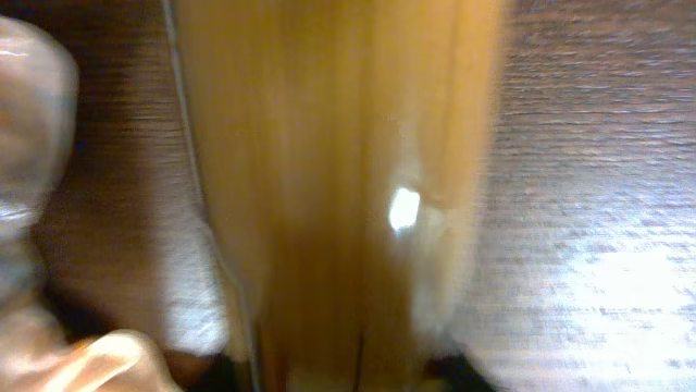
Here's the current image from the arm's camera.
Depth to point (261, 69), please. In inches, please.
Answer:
3.3
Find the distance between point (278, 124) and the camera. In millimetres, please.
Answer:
86
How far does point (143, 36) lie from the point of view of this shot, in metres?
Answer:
0.084
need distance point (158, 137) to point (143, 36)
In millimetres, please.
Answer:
24
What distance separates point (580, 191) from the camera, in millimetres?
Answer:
89
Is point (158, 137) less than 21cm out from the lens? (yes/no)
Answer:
Yes.
